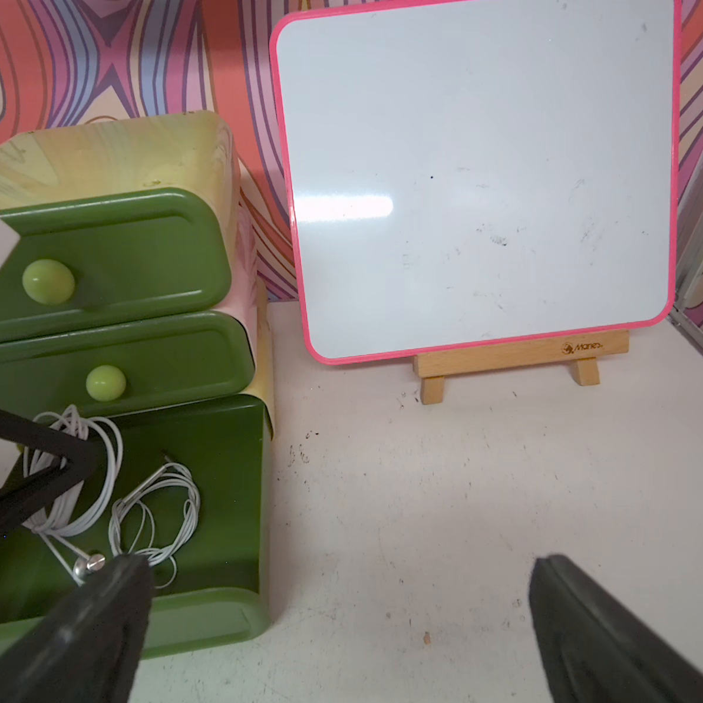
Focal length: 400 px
Query: Sorting items by how far they are from the camera, farthest first, does the wooden easel come after the drawer knob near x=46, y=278?
Result: no
Query: Making a collage where they overlap and the real depth order is kept, which of the drawer knob or the wooden easel goes in front?
Result: the drawer knob
Query: If you cropped inward from the right edge of this photo, which would be cut off first, the drawer knob or the wooden easel?
Result: the wooden easel
Query: If you push the wooden easel sideways from its left side, as seen from the camera, does it move away from the gripper or toward the gripper?
Result: away from the gripper
Query: If the camera turned away from the drawer knob by mistake, from which edge of the view would the drawer knob leave, left or right?
Result: left
